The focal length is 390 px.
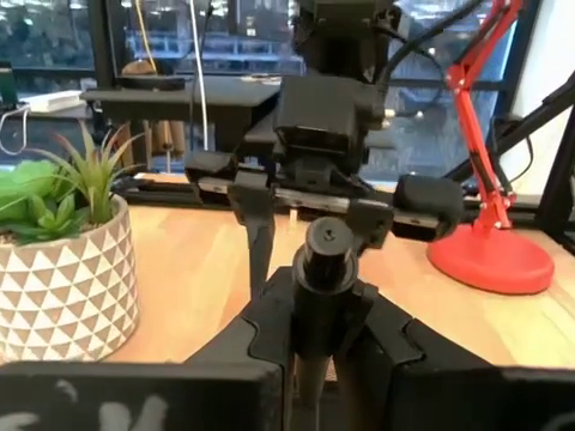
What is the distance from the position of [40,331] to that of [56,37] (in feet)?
11.245

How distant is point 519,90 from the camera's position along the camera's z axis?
318.8 centimetres

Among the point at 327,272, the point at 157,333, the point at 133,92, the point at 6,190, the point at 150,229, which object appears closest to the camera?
the point at 327,272

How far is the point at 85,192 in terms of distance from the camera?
0.316 meters

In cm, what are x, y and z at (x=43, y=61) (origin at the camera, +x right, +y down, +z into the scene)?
(-194.1, -122.6, 296.6)

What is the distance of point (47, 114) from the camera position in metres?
1.750

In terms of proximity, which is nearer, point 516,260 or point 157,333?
point 157,333

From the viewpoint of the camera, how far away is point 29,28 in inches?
113.61

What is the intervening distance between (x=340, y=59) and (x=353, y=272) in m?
0.216

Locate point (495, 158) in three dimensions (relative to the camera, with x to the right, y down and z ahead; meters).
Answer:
(0.282, -0.077, 0.544)

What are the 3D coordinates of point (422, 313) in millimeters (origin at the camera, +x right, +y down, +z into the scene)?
(146, 107, 430)

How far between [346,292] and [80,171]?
30.2 cm

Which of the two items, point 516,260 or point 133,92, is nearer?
point 516,260

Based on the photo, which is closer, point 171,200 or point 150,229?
point 150,229

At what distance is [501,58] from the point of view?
124.04 inches

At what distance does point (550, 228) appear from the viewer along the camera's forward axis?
0.641 meters

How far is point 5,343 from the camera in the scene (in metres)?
0.298

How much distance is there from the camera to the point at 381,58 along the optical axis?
266mm

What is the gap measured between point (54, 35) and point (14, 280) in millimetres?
3431

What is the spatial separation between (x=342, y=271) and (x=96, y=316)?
0.985 feet

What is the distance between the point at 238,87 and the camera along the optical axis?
1.075m

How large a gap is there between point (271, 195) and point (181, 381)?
22.8cm

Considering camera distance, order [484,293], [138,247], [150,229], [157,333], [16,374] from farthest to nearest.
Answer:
[150,229], [138,247], [484,293], [157,333], [16,374]
